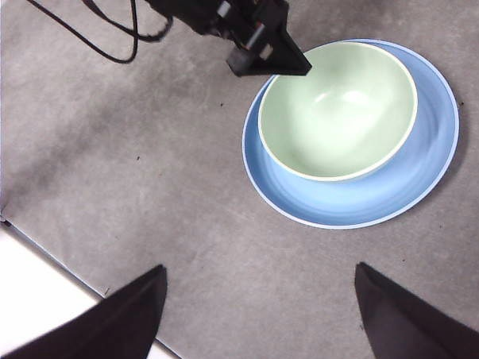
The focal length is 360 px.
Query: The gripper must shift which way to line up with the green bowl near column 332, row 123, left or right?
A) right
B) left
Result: A)
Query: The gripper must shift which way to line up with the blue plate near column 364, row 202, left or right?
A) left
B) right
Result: B)
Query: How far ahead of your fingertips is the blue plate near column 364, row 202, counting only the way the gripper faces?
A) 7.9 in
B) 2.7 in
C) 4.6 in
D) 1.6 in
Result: A)
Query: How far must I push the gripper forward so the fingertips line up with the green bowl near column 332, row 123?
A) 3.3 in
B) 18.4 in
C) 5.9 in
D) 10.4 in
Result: D)
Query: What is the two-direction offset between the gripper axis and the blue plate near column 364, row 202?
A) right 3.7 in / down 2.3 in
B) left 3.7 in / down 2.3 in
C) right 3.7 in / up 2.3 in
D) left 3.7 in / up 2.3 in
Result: A)
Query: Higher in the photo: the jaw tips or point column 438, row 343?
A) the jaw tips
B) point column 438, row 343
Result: A)
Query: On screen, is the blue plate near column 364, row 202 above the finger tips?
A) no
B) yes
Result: B)
